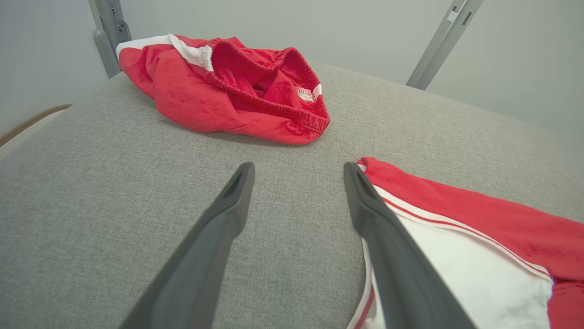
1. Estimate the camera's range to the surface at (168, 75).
I'd say 22.6 cm.
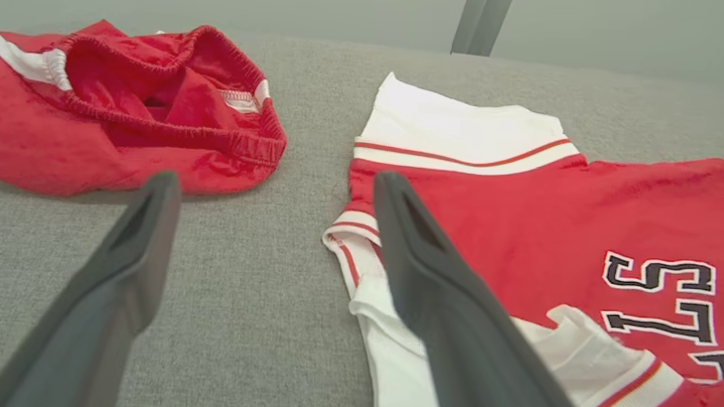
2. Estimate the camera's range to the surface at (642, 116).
I'd say 48.3 cm.
